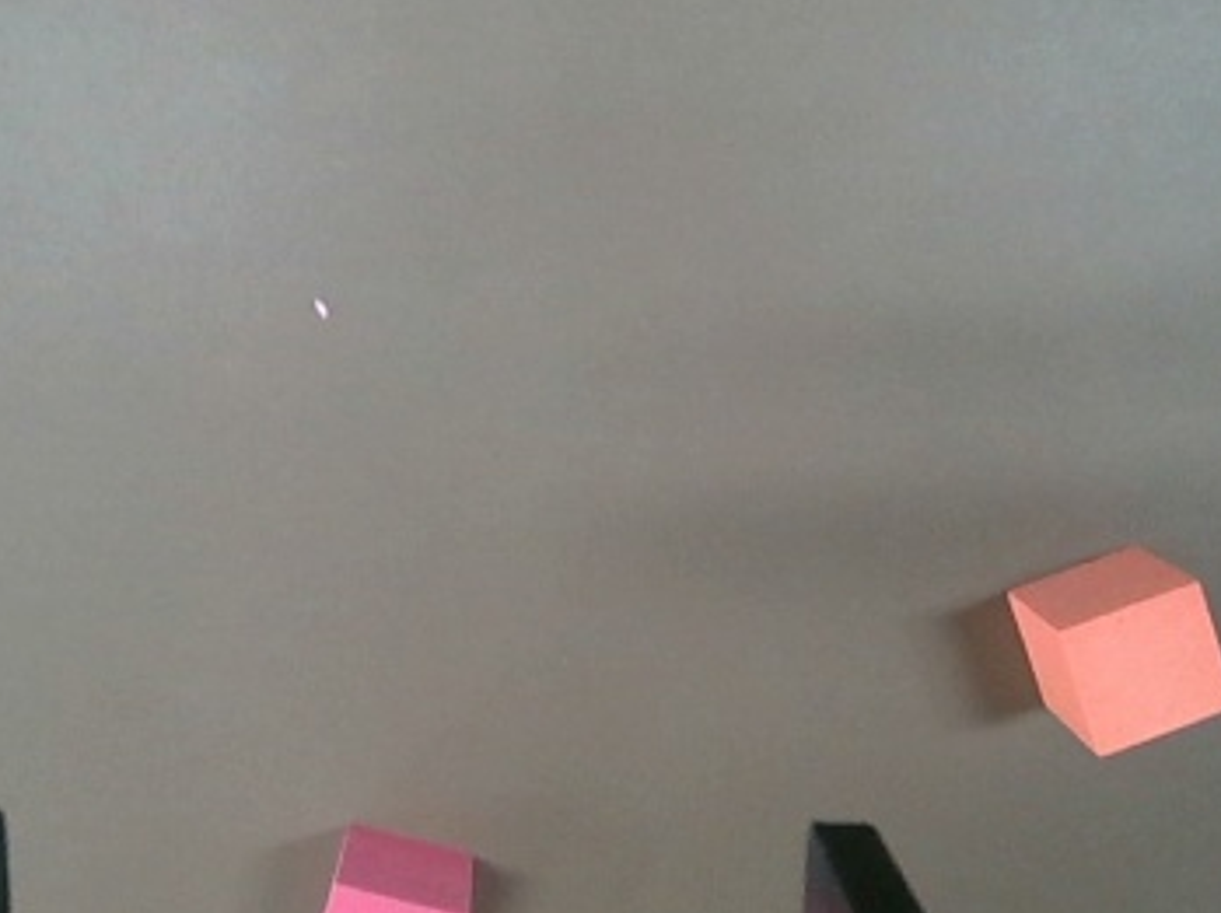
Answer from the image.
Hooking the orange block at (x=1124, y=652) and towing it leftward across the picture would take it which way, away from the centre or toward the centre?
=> toward the centre
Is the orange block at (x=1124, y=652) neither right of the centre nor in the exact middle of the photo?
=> no
